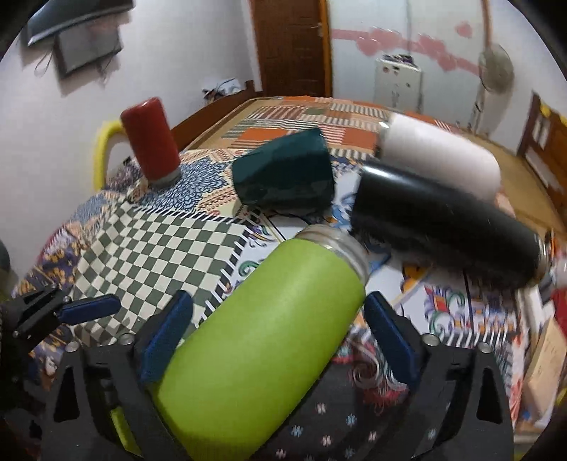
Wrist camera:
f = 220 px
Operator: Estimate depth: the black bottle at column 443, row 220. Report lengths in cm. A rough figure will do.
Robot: Estimated at 12 cm.
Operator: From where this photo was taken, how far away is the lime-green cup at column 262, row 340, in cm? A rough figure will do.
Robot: The camera is 8 cm from the lime-green cup at column 262, row 340.
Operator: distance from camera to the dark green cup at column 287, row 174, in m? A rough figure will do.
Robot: I'd say 0.17 m.
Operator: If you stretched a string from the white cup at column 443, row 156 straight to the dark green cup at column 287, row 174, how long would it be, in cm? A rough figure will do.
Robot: Looks like 15 cm.
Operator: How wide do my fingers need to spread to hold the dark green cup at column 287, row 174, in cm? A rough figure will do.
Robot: I'd estimate 9 cm.
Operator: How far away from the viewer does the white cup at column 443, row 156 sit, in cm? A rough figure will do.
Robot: It's 15 cm away.
